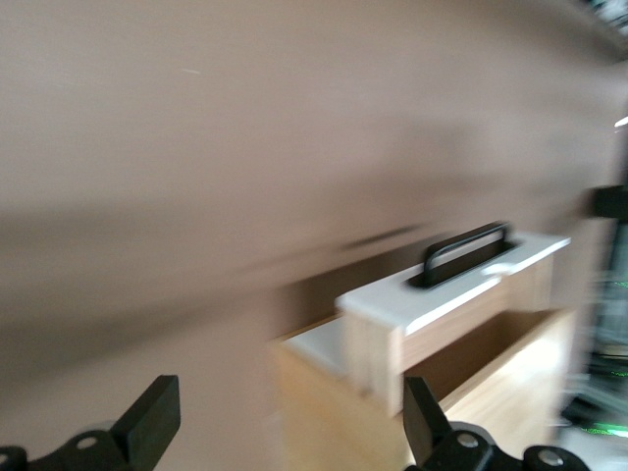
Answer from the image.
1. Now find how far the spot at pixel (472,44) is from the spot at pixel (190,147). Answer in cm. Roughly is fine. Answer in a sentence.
The straight-line distance between the spot at pixel (190,147) and the spot at pixel (472,44) is 49 cm.
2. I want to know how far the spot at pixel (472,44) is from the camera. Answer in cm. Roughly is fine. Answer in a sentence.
Along the camera's viewing axis, the spot at pixel (472,44) is 59 cm out.
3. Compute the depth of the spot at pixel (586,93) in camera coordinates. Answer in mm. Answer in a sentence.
The distance from the camera to the spot at pixel (586,93) is 918 mm.
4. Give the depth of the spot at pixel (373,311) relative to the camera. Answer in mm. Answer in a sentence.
The spot at pixel (373,311) appears at a camera distance of 320 mm.
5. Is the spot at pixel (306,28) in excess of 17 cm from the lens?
yep
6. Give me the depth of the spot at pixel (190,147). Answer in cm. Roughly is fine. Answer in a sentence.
Relative to the camera, the spot at pixel (190,147) sits at a depth of 35 cm.
